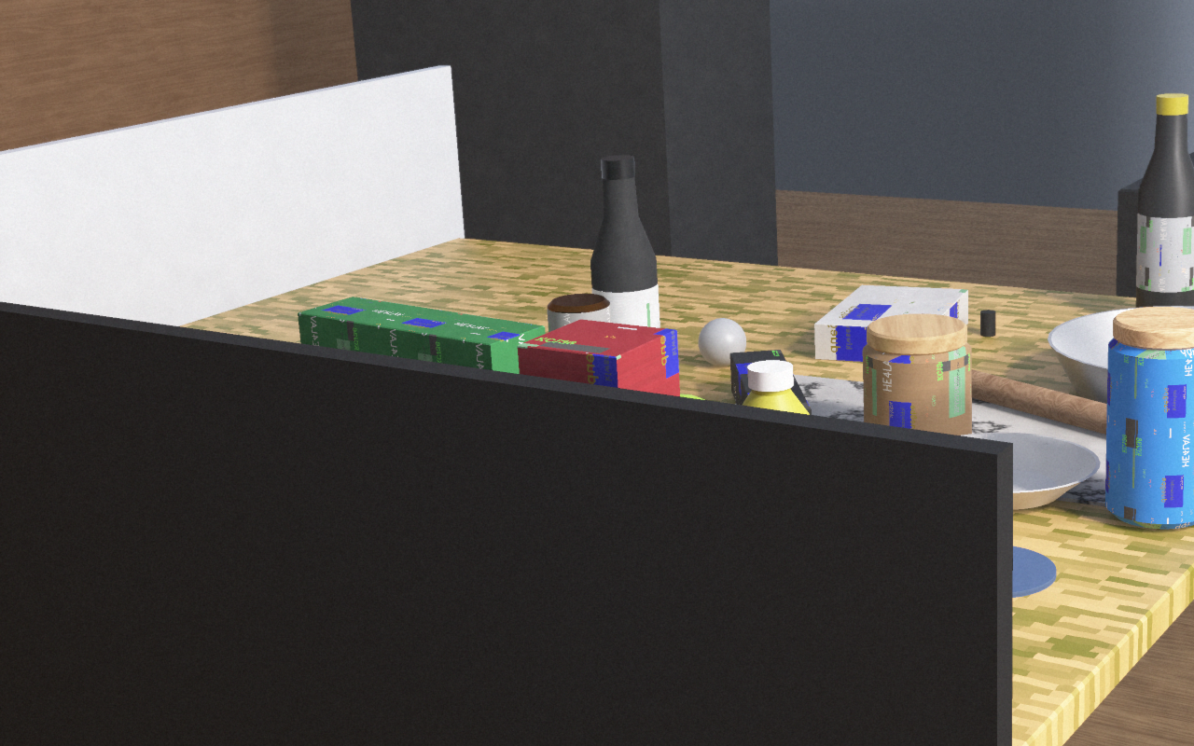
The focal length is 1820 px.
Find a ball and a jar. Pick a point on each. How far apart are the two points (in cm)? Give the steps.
Ball: pixel (721, 341), depth ≈ 176.4 cm
Jar: pixel (918, 373), depth ≈ 144.9 cm
Offset in the image plane ≈ 13.9 cm
Depth offset = 176.4 - 144.9 = 31.5 cm
Total distance = √(offset in the image plane² + depth offset²) = √(13.9² + 31.5²) = 34.4 cm
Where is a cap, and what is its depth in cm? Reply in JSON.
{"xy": [988, 323], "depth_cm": 183.3}
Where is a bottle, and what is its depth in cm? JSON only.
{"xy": [1167, 212], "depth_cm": 178.6}
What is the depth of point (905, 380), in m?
1.454
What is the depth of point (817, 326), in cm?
178.4
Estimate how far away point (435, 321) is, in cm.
137.8
